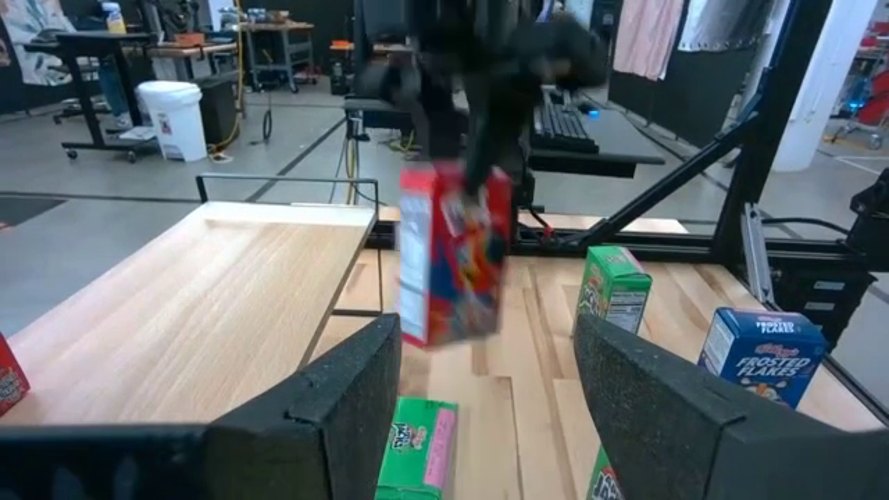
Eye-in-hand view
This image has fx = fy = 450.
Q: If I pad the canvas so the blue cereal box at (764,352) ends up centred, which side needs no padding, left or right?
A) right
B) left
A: B
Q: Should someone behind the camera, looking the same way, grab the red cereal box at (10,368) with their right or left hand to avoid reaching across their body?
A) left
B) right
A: A
